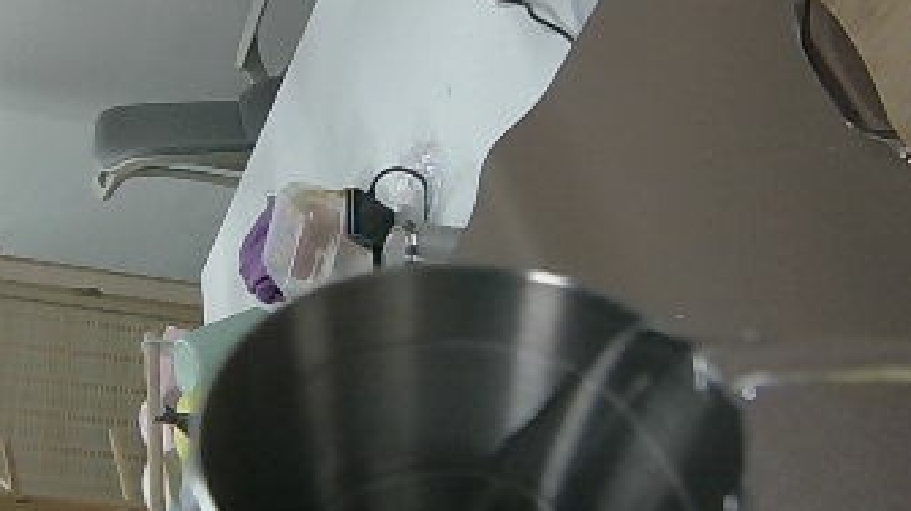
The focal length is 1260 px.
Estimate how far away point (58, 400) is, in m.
2.175
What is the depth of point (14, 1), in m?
2.812
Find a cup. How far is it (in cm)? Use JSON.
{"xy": [466, 490], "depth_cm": 23.0}
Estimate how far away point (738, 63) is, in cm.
53.7
